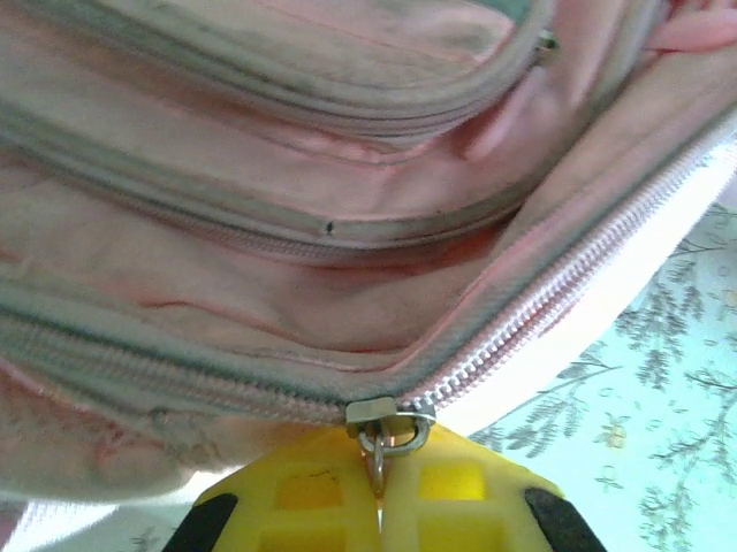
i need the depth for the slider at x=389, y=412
3.4 inches from the camera.
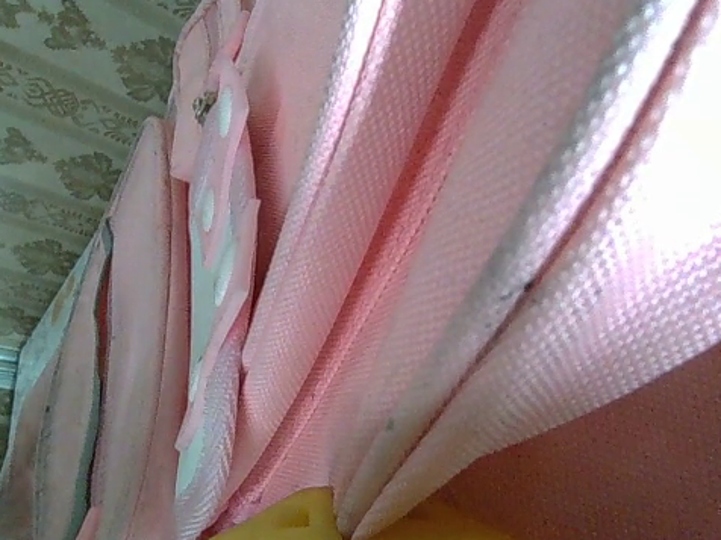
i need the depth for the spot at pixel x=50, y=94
19.9 inches from the camera.
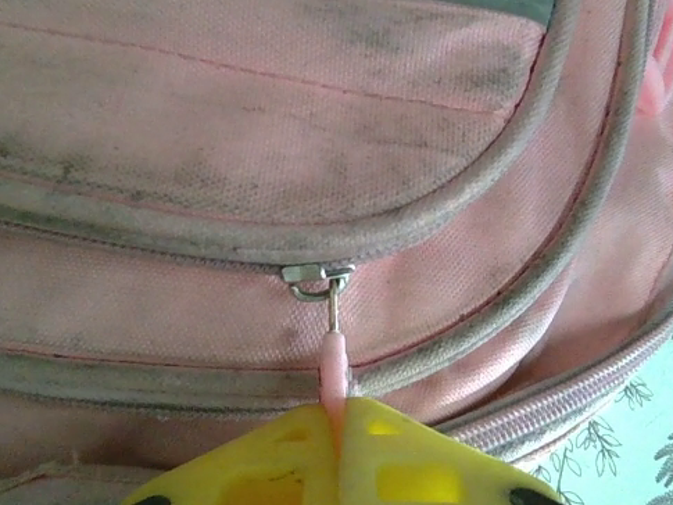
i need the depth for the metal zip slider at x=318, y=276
4.0 inches from the camera.
